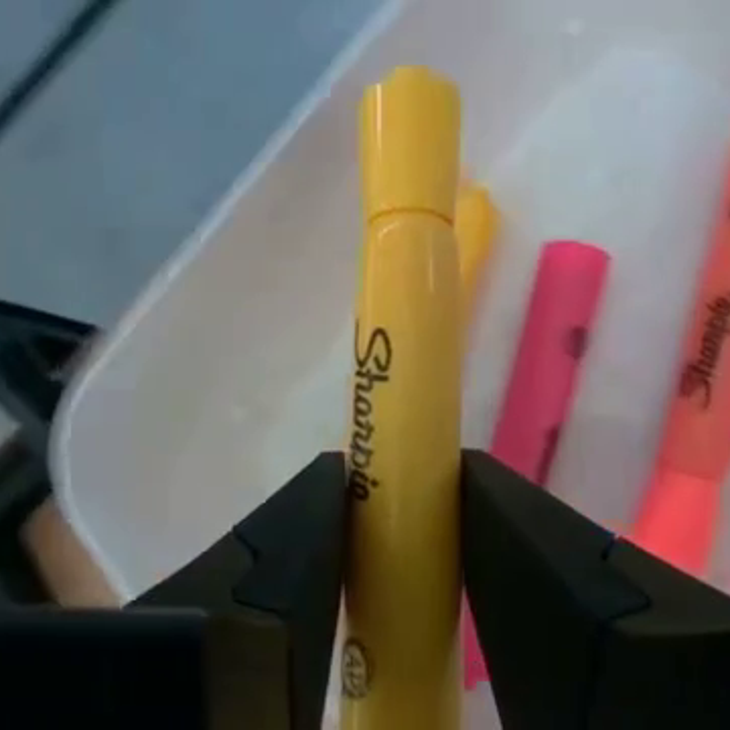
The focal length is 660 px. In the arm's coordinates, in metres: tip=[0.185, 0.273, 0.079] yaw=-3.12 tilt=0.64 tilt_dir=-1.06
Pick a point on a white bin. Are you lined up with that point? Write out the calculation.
White bin: at (211, 266)
Going straight down, the gripper lands at: (397, 486)
Error right in the image ≈ -0.041 m
Error up in the image ≈ 0.047 m
Image right, in the arm's axes = (cos(yaw), sin(yaw)) = (cos(-3.12), sin(-3.12)) = (-1.000, -0.022)
Image up, in the arm's axes = (-sin(yaw), cos(yaw)) = (0.022, -1.000)
Move = error right × image right + error up × image up = -0.041 × (-1.000, -0.022) + 0.047 × (0.022, -1.000) = (0.042, -0.046) m
Target = tip + move = (0.185, 0.273) + (0.042, -0.046) = (0.227, 0.227) m
Distance to move = √(0.042² + (-0.046)²) = 0.062 m
Lined up (within 0.02 m)? 0.062 ≥ 0.02, so no
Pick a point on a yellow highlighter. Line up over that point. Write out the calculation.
Yellow highlighter: at (410, 266)
Going straight down, the gripper lands at: (397, 486)
Error right in the image ≈ 0.008 m
Error up in the image ≈ 0.031 m
Image right, in the arm's axes = (cos(yaw), sin(yaw)) = (cos(-3.12), sin(-3.12)) = (-1.000, -0.022)
Image up, in the arm's axes = (-sin(yaw), cos(yaw)) = (0.022, -1.000)
Move = error right × image right + error up × image up = 0.008 × (-1.000, -0.022) + 0.031 × (0.022, -1.000) = (-0.007, -0.031) m
Target = tip + move = (0.185, 0.273) + (-0.007, -0.031) = (0.178, 0.242) m
Distance to move = √((-0.007)² + (-0.031)²) = 0.032 m
Already lined up (within 0.02 m)? 0.032 ≥ 0.02, so no
